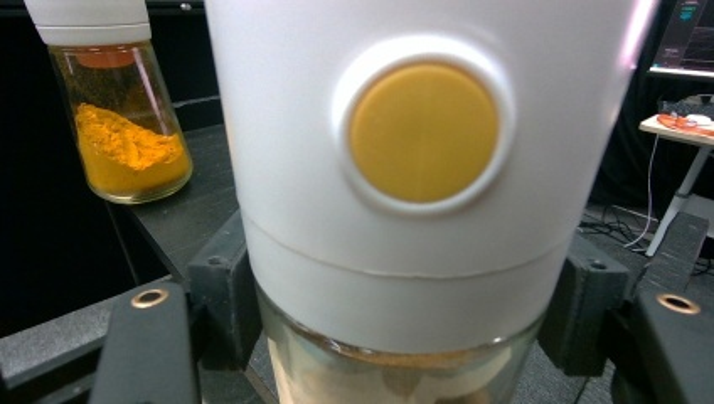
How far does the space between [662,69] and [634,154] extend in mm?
455

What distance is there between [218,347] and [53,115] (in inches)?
45.34

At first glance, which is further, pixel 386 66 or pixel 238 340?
pixel 238 340

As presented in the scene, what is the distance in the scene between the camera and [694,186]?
5.051ft

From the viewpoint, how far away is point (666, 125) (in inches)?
43.81

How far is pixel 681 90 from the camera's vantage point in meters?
1.481

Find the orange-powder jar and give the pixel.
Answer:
(118, 110)

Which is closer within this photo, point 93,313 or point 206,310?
point 206,310

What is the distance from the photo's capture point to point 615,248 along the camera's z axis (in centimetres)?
178.7

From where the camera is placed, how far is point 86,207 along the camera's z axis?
103.6cm

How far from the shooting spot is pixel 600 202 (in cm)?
198.6

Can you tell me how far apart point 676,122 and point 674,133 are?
0.085 metres

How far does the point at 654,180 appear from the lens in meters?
1.732

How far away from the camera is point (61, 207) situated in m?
0.998

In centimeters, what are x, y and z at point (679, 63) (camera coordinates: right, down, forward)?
(123.9, -53.3, 139.7)

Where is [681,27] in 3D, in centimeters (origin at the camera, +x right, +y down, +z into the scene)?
(121.4, -65.2, 136.4)

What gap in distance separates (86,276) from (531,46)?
1.380 metres

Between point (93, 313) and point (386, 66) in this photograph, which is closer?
point (386, 66)
